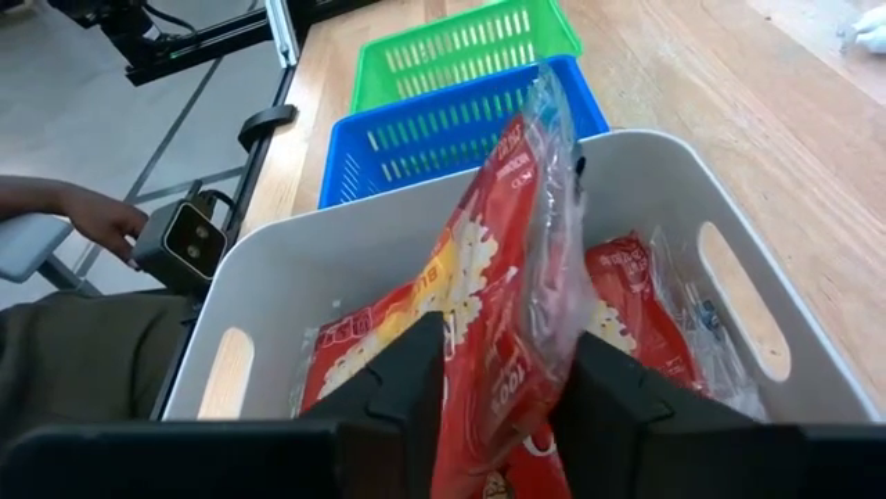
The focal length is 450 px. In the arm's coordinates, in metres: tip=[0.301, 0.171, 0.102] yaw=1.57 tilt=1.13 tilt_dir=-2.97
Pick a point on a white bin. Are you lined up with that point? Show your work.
White bin: at (775, 305)
Where the gripper would land if it went straight down: (488, 328)
Gap right in the image: about 0.074 m
Gap up in the image: about 0.012 m
Image right, in the arm's axes = (cos(yaw), sin(yaw)) = (cos(1.57), sin(1.57)) = (0.001, 1.000)
Image up, in the arm's axes = (-sin(yaw), cos(yaw)) = (-1.000, 0.001)
Move = gap right * image right + gap up * image up = 0.074 * (0.001, 1.000) + 0.012 * (-1.000, 0.001) = (-0.012, 0.074) m
New position = tip + move = (0.301, 0.171) + (-0.012, 0.074) = (0.289, 0.245) m
Length of the move = sqrt((-0.012)^2 + 0.074^2) = 0.075 m
Lined up (within 0.02 m)? 0.075 >= 0.02, so no
